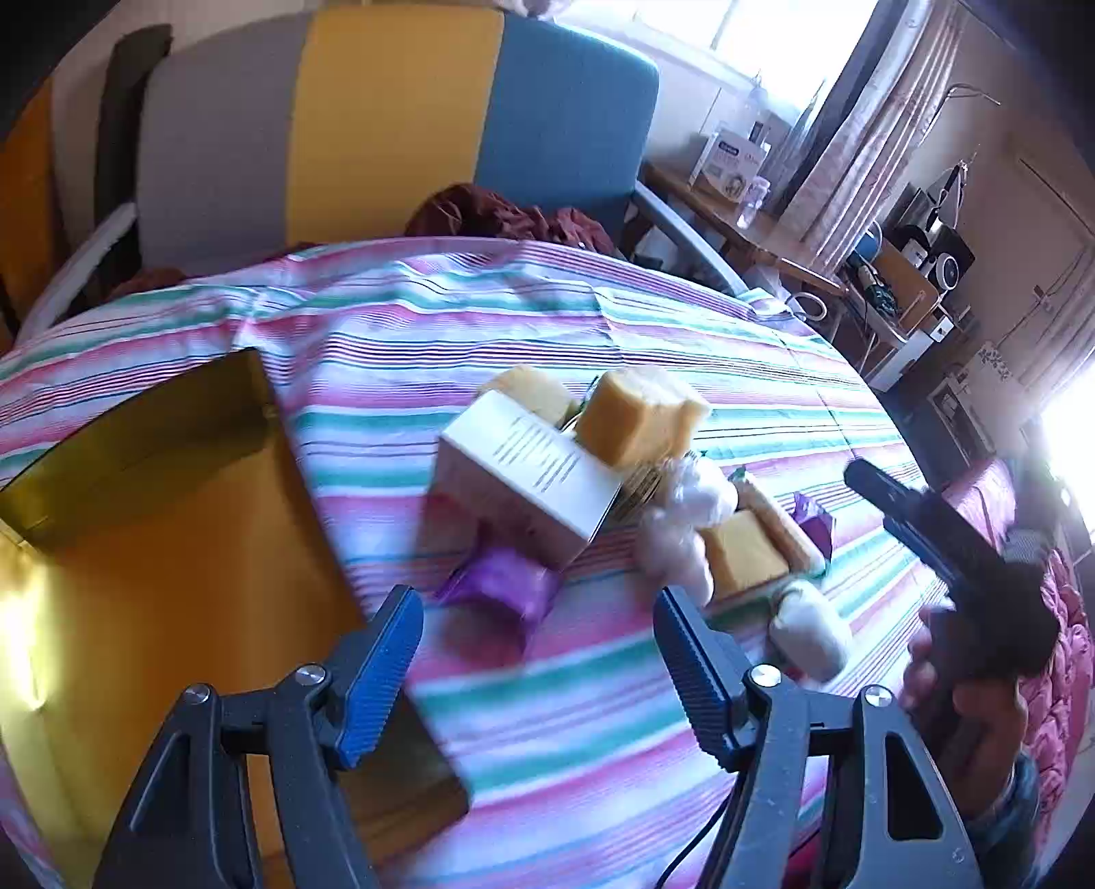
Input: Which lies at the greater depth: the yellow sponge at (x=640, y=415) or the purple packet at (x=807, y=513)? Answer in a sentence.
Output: Comparing the yellow sponge at (x=640, y=415) with the purple packet at (x=807, y=513), the object at greater depth is the purple packet.
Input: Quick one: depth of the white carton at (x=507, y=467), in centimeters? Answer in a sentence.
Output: The white carton at (x=507, y=467) is at a depth of 21.9 cm.
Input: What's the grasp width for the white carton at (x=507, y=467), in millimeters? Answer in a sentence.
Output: The span of the white carton at (x=507, y=467) from edge to edge is 65 mm.
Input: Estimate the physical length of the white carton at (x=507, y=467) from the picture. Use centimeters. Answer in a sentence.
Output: In real life, the white carton at (x=507, y=467) is about 9.6 cm long.
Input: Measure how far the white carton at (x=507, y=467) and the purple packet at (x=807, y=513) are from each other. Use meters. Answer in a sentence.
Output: Measured in 3D, the distance from the white carton at (x=507, y=467) to the purple packet at (x=807, y=513) is 0.270 m.
